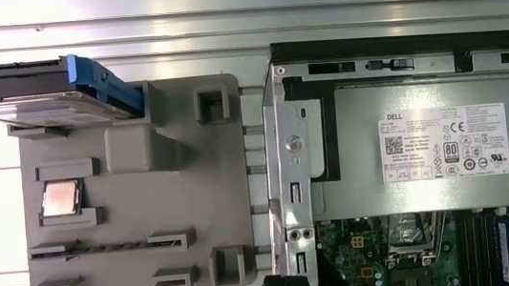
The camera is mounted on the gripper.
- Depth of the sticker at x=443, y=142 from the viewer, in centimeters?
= 22.2
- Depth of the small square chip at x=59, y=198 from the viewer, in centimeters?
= 35.5
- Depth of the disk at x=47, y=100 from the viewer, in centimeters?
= 23.1
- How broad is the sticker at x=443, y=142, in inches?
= 1.6
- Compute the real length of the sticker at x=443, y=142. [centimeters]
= 7.8
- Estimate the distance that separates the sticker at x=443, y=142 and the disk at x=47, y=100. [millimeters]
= 241
